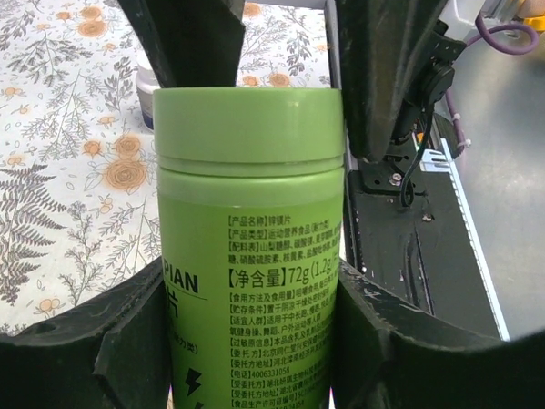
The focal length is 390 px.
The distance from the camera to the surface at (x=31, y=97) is 18.3 inches.
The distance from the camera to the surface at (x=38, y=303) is 12.9 inches.
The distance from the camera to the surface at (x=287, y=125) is 3.2 inches.
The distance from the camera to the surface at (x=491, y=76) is 23.1 inches.
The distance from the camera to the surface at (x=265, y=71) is 21.3 inches.
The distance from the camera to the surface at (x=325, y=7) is 26.0 inches.
